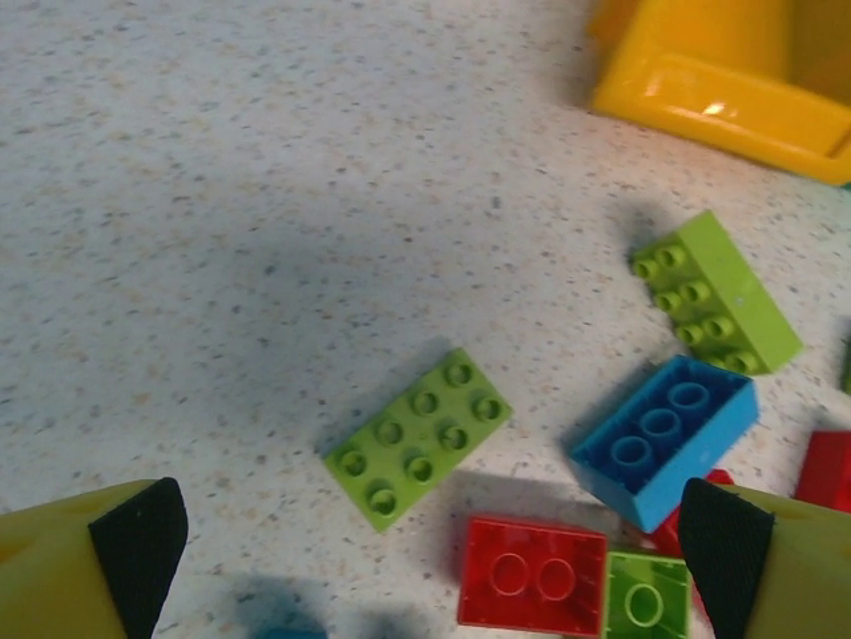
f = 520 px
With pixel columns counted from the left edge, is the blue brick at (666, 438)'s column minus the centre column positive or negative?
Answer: positive
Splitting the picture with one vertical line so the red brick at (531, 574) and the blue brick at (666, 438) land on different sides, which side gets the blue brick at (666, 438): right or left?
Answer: right
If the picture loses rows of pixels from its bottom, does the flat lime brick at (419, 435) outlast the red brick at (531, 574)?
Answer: yes
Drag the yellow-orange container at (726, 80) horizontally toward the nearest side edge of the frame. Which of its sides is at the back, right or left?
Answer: left
